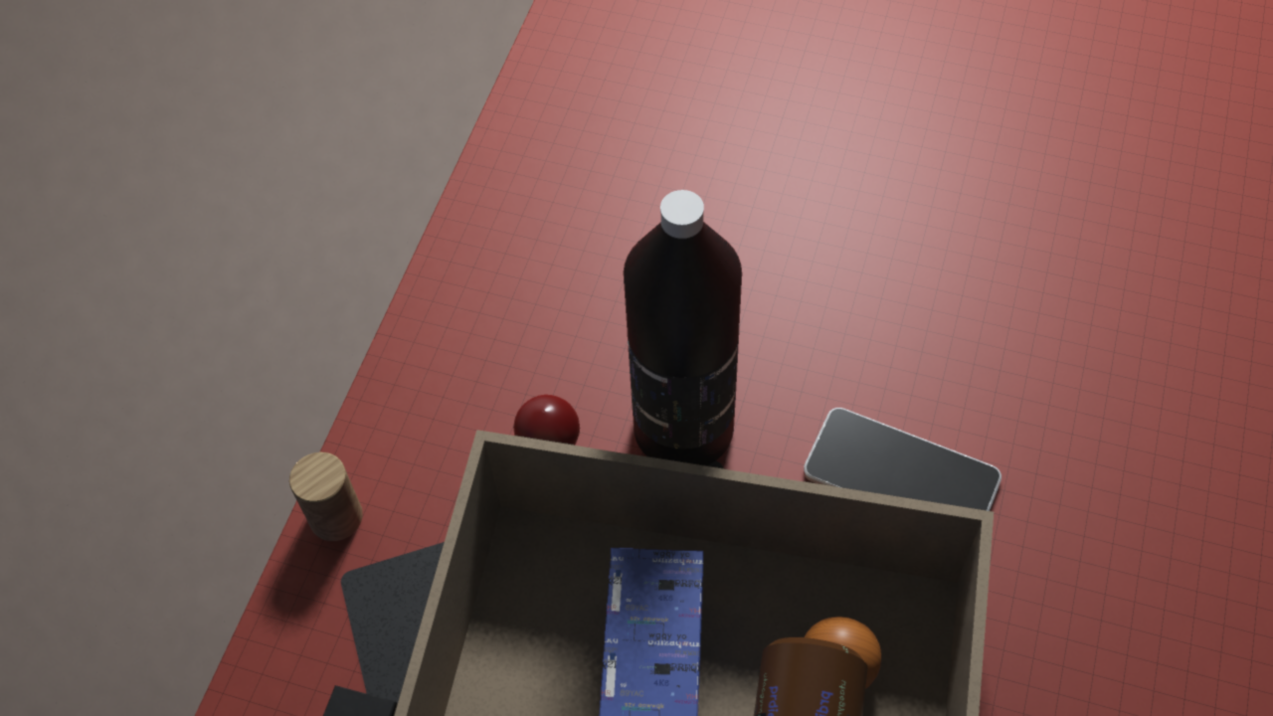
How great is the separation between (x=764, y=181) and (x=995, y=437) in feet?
1.118

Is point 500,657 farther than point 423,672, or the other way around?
point 500,657

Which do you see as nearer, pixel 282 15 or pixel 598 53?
pixel 598 53

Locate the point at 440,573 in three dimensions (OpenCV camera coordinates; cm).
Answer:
(-14.5, 15.9, 107.7)

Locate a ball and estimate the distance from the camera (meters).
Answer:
[547, 420], 1.217 meters

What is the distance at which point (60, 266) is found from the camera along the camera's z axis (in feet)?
8.303

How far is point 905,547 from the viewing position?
115.0 cm

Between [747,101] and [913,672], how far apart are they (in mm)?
609

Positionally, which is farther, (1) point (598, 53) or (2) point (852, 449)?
(1) point (598, 53)

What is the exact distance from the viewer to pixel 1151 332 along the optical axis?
1309mm

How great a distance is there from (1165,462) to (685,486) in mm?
425

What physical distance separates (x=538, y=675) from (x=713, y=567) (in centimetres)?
16.8

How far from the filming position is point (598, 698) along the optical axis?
3.753 ft

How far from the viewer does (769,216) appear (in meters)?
1.392

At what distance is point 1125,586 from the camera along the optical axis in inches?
46.56

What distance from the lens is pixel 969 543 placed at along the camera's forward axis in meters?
1.123

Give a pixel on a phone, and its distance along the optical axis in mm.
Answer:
[896, 463], 1239 mm

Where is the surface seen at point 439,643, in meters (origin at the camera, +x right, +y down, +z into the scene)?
(-0.147, 0.213, 1.087)

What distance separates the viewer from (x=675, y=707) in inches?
40.96
